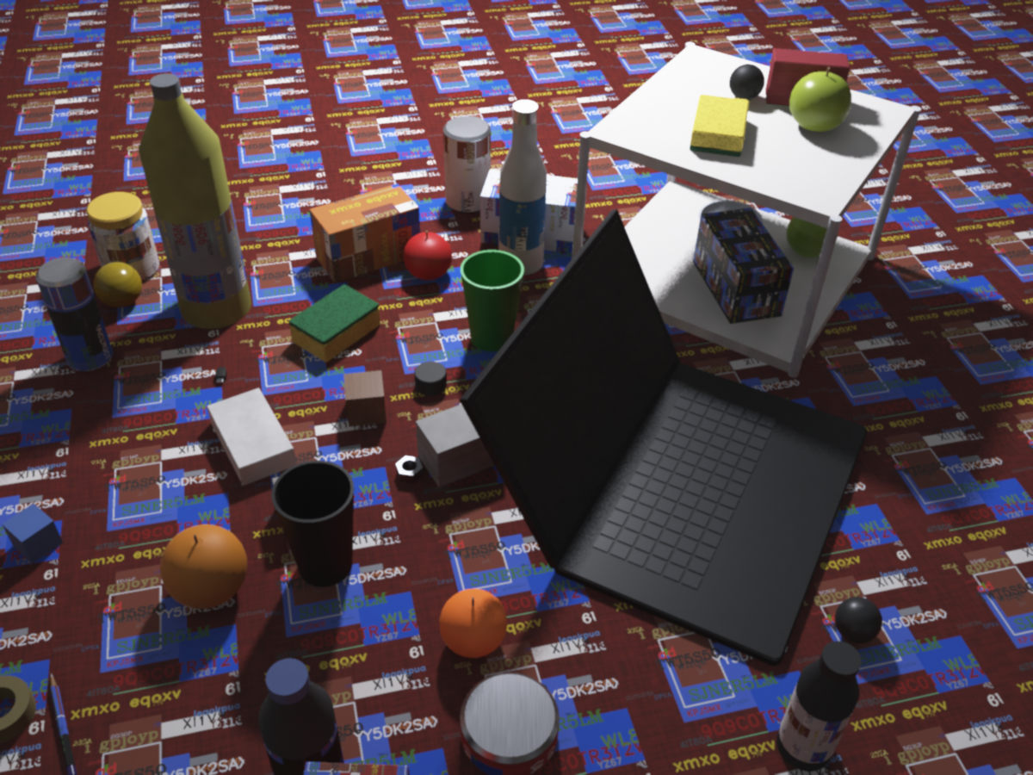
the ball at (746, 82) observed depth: 1.26 m
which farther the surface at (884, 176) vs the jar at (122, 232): the surface at (884, 176)
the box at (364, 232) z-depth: 1.34 m
